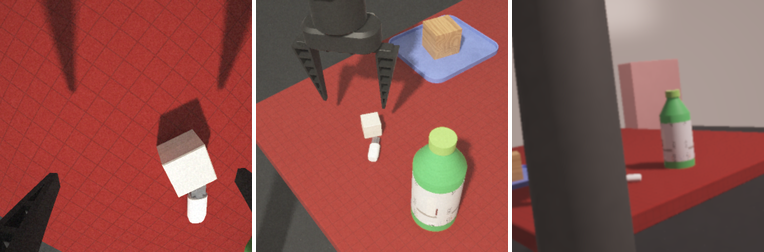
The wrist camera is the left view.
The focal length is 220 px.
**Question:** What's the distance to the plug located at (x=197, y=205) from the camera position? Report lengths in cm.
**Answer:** Somewhere near 16 centimetres.

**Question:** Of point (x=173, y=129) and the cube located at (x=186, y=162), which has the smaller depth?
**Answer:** The cube located at (x=186, y=162).

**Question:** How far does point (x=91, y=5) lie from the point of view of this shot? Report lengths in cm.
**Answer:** Estimated at 12 centimetres.

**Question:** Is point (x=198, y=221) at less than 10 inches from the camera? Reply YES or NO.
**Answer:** YES

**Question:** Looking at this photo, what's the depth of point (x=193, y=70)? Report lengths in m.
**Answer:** 0.14 metres, roughly.

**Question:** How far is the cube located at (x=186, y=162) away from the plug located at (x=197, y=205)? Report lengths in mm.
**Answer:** It comes to 53 millimetres.

